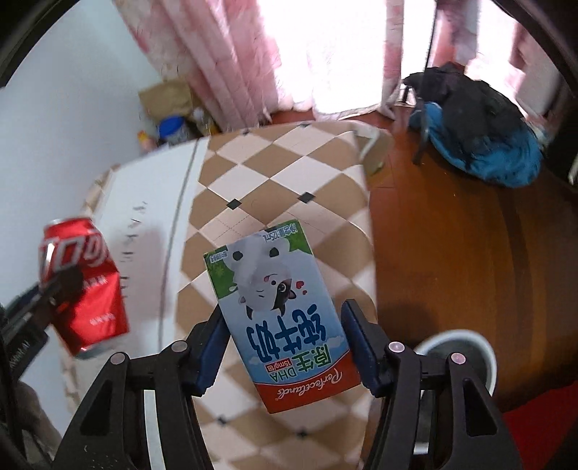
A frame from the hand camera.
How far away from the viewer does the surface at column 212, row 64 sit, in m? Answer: Roughly 0.495 m
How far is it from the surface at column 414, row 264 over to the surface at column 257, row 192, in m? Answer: Roughly 0.533 m
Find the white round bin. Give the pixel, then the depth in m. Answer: column 466, row 347, 0.291 m
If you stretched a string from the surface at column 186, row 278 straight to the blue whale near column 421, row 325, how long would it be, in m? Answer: Blue whale not visible
